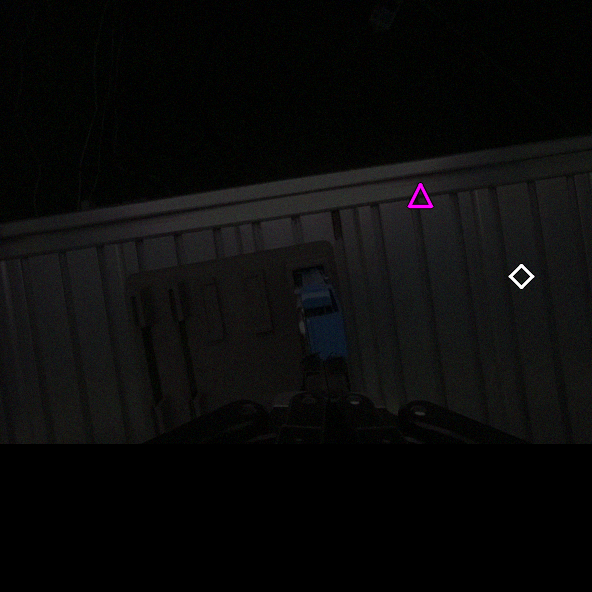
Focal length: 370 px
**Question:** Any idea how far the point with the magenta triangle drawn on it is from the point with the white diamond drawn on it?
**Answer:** 131 millimetres

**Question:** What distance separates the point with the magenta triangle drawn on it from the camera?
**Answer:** 365 millimetres

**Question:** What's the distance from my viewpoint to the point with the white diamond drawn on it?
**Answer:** 364 millimetres

